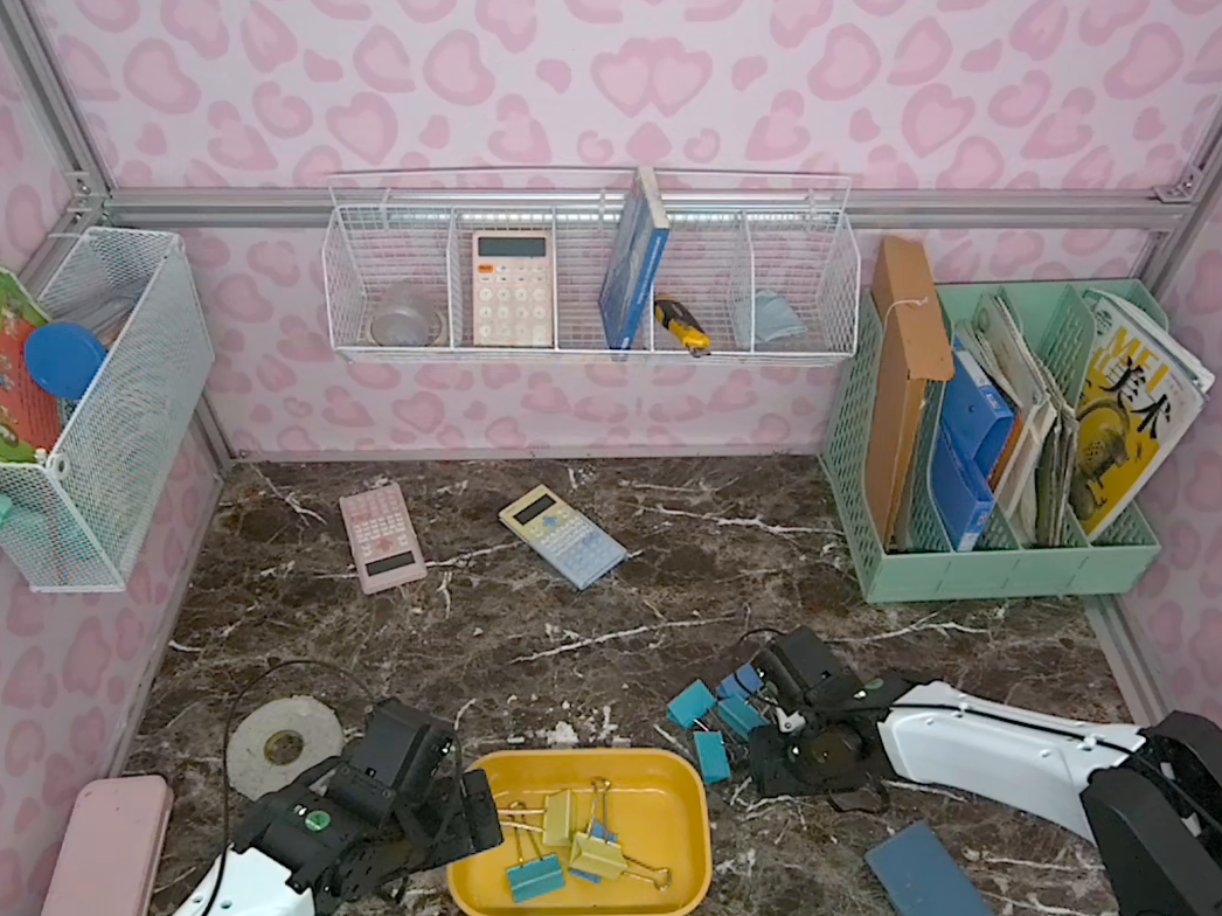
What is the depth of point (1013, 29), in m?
0.859
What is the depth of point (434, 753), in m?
0.651
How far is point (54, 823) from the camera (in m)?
0.877
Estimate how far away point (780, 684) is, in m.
0.761
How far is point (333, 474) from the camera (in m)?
1.214
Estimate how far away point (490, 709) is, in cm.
98.7
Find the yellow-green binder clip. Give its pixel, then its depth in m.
(556, 819), 0.884 m
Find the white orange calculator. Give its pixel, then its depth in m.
(512, 271), 0.955 m
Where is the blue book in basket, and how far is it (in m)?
(632, 272), 0.905 m
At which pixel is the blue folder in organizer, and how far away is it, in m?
(972, 423), 0.989 m
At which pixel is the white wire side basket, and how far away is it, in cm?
(80, 518), 74.4 cm
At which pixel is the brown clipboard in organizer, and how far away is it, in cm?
(910, 345), 85.6 cm
